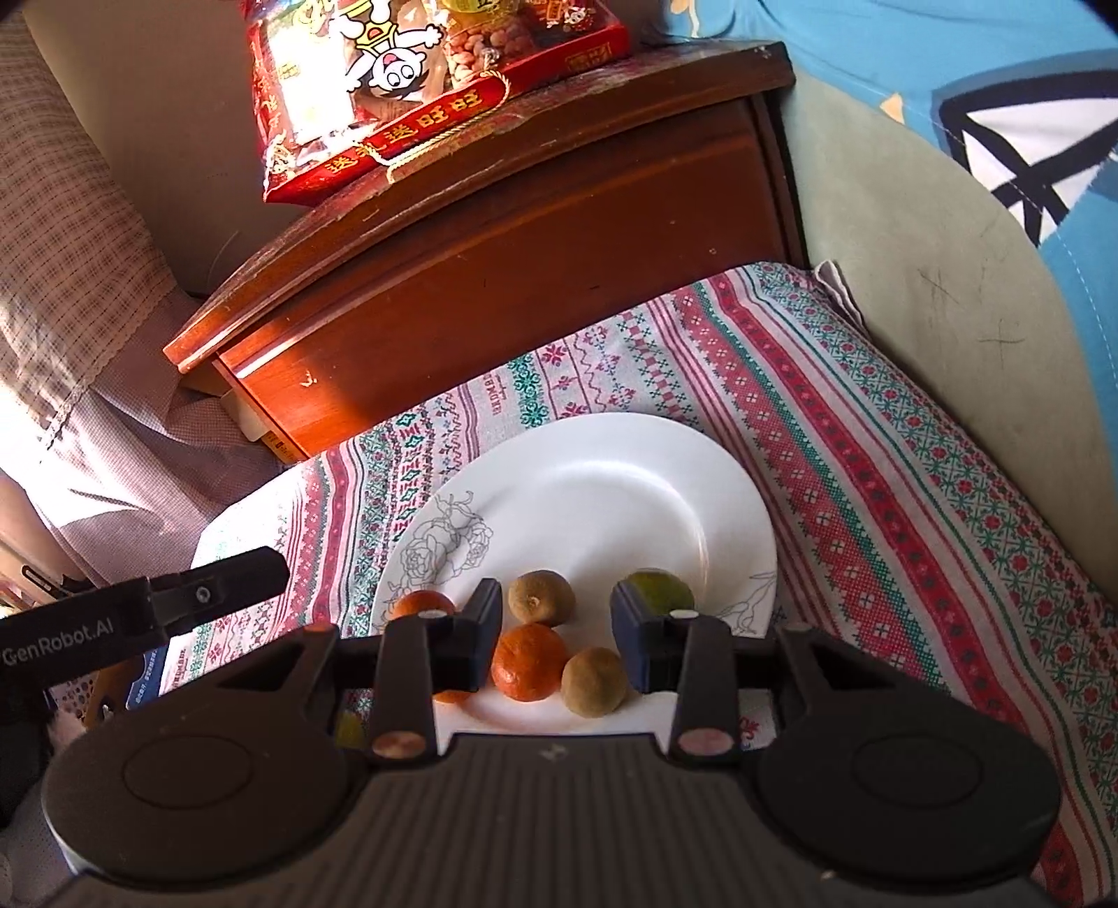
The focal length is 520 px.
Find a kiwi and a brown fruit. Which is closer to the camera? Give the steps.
Kiwi: pixel (541, 597), depth: about 21.4 cm
Brown fruit: pixel (595, 685), depth: about 18.0 cm
Comparison: 18.0 < 21.4
Closer to the camera: brown fruit
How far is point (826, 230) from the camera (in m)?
0.284
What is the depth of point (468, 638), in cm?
9.8
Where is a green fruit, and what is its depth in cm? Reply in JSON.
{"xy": [669, 584], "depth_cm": 19.6}
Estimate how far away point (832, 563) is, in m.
0.192
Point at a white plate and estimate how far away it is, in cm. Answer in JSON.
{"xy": [595, 499], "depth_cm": 26.7}
